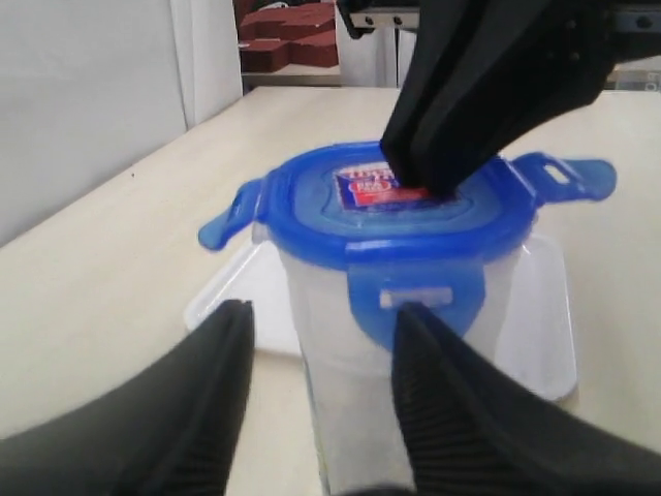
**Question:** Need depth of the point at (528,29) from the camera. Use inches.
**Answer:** 4.8 inches

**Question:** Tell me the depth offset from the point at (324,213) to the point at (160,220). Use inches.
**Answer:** 15.0 inches

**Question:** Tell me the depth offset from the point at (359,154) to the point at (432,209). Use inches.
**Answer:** -1.5 inches

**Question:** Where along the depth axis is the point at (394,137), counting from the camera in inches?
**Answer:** 6.0 inches

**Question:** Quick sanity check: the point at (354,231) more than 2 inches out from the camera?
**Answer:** Yes

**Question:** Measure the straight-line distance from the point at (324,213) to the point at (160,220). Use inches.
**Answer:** 16.5 inches

